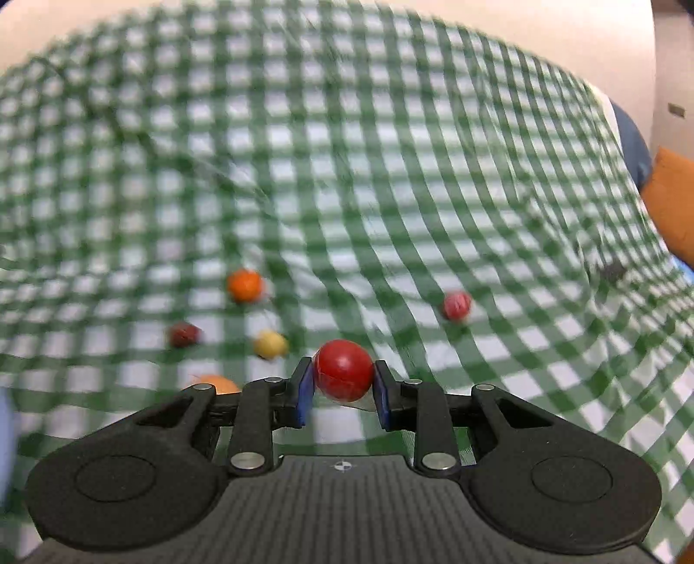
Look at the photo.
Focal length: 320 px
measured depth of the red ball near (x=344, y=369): 0.125 m
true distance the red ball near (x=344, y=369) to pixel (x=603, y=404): 0.265 m
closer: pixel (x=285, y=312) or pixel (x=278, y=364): pixel (x=278, y=364)
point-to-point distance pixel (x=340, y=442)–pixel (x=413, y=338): 0.129 m
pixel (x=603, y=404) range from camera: 0.214 m
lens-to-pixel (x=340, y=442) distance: 0.203 m
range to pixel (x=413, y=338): 0.297 m
